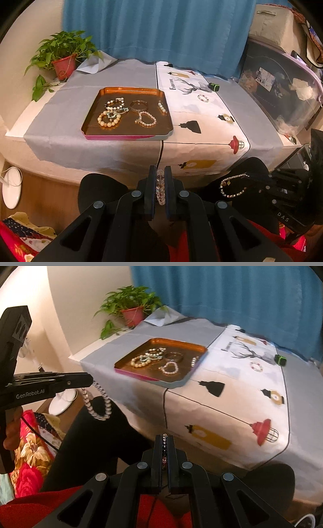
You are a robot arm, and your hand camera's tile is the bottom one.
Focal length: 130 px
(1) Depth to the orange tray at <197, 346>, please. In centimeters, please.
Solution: 45.5 centimeters or so.
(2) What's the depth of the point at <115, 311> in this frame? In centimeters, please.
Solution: Roughly 67.1 centimeters.
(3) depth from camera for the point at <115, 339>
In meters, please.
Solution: It's about 0.661 meters away.
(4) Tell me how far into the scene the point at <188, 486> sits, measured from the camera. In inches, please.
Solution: It's roughly 2.4 inches from the lens.
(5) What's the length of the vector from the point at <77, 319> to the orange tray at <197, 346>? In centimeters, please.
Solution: Looks like 68.0 centimeters.
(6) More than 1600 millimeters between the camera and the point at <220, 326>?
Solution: no
